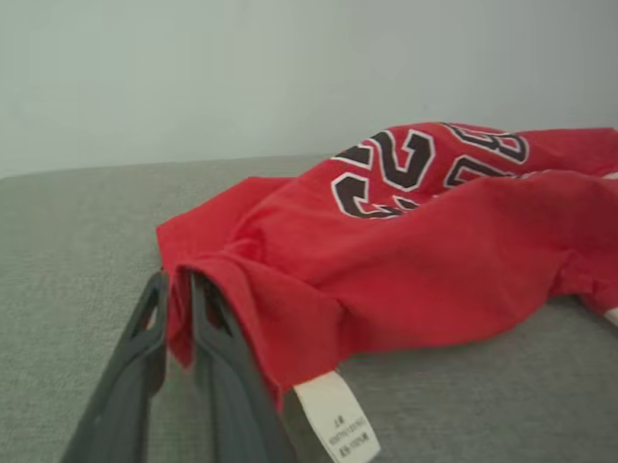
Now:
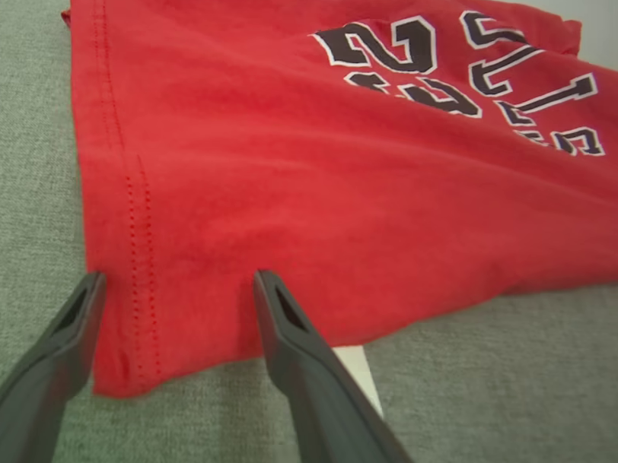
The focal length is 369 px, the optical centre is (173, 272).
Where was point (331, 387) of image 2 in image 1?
on the gripper
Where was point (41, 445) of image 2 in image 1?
on the gripper
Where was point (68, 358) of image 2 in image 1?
on the gripper
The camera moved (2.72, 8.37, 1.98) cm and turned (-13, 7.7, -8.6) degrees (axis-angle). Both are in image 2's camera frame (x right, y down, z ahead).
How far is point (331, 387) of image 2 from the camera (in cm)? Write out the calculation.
In image 1: it moves with the camera, so can't triangulate
Depth ≈ 7.0 cm
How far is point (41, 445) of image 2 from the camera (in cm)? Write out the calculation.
In image 1: it moves with the camera, so can't triangulate
Depth ≈ 6.9 cm
